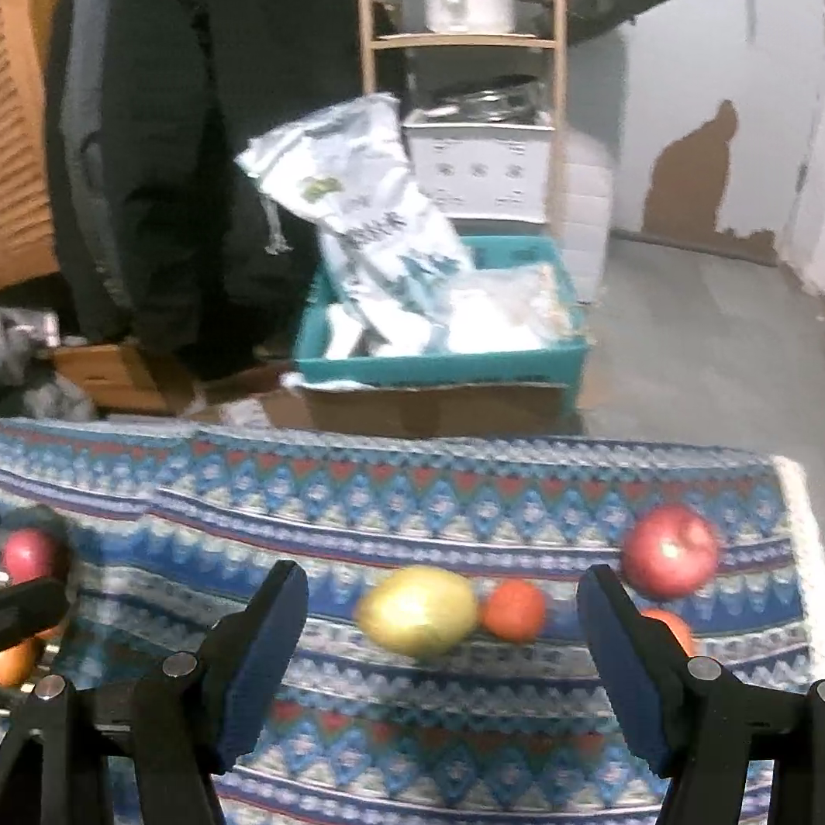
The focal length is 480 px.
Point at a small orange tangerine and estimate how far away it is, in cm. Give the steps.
Pixel: (514, 609)
Edges: (499, 638), (531, 582)
Apparent size = √((531 - 499)² + (638 - 582)²) = 64 px
Physical size ≈ 4.4 cm
Depth = focal length × physical size / apparent size = 480 × 4.4 / 64 = 33.0 cm
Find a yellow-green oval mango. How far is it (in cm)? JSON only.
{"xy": [417, 610], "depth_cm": 29.3}
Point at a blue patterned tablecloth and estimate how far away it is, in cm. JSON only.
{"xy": [462, 764], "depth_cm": 27.2}
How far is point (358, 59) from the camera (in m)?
0.56
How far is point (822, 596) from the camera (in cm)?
28.7
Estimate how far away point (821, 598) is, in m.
0.29
